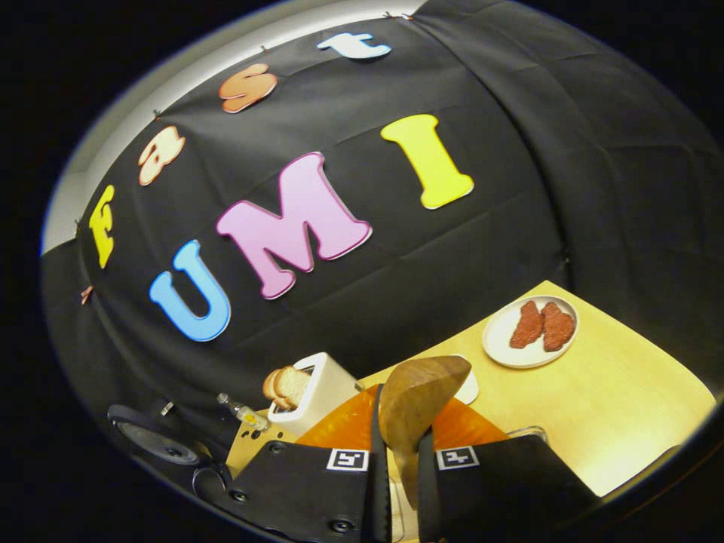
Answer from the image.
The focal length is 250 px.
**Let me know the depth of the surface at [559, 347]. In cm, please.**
30.1 cm

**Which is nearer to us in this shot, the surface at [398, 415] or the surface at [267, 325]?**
the surface at [398, 415]

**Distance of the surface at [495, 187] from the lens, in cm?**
59.9 cm

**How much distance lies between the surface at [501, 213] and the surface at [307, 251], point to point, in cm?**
56.9 cm

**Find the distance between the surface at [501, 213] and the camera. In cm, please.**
61.5 cm

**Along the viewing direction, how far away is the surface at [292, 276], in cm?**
62.9 cm

